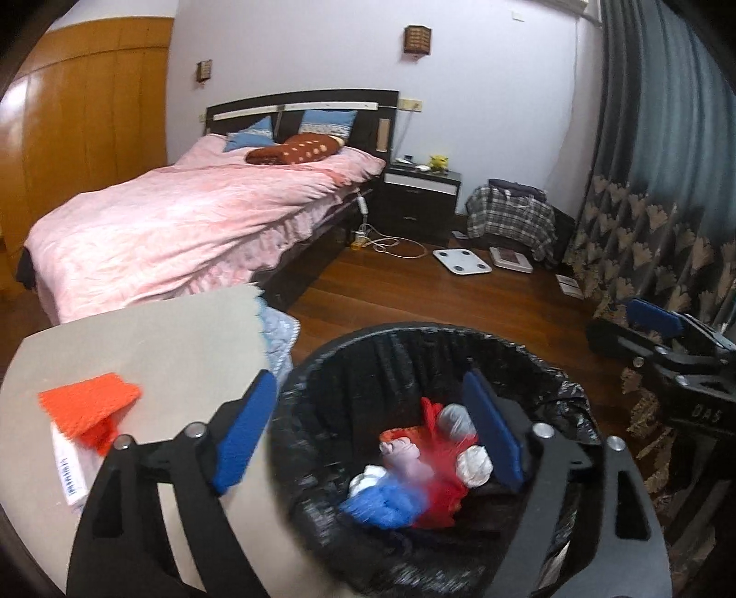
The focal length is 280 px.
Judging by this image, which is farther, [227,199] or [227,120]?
[227,120]

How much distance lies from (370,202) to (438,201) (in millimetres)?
439

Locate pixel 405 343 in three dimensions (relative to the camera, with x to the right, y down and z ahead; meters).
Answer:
(0.048, 0.056, 0.373)

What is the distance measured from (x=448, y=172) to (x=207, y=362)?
6.107 feet

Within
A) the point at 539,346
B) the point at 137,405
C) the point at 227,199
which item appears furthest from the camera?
the point at 539,346

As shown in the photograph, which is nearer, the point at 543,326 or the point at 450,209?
the point at 543,326

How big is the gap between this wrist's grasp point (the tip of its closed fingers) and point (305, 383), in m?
0.158

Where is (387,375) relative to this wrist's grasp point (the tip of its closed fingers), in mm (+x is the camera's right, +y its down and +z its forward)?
(23, 62, 234)

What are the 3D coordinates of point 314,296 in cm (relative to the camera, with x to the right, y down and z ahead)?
(-25.1, -2.3, 126.2)

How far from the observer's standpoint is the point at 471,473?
0.943 ft

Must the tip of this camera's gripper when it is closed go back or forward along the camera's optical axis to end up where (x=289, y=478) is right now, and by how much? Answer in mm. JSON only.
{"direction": "forward", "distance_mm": 40}

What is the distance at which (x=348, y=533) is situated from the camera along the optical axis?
13.9 centimetres

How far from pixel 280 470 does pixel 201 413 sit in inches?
4.63

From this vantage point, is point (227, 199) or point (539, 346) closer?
point (227, 199)

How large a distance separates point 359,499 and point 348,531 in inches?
6.59

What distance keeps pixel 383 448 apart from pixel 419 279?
117.7 centimetres

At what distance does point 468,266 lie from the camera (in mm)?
1602

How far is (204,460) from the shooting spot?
0.065 metres

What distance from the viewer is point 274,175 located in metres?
1.099

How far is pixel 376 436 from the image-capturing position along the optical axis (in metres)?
0.360

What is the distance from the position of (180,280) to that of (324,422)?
0.533 metres

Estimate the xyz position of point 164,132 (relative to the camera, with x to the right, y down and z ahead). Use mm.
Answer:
(-2502, -2063, 2281)

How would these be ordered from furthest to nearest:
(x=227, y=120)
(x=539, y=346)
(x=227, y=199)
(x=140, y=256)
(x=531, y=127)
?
1. (x=227, y=120)
2. (x=531, y=127)
3. (x=539, y=346)
4. (x=227, y=199)
5. (x=140, y=256)

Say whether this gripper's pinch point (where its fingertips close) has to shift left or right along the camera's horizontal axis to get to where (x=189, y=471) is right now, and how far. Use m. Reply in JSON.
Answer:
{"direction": "left", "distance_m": 0.050}

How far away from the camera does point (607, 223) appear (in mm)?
1157

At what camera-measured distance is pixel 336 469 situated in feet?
1.064

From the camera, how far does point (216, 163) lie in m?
1.540
